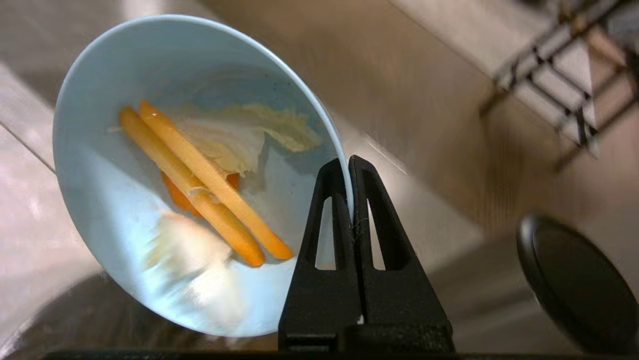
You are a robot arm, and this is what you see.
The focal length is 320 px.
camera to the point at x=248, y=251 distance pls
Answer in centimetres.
15.4 centimetres
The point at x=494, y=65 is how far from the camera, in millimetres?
1869 millimetres
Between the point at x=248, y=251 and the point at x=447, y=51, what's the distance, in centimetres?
192.3 centimetres
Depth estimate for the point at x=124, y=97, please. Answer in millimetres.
133 millimetres
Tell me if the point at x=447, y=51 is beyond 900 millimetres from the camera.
yes
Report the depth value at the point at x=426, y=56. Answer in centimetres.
161.8 centimetres
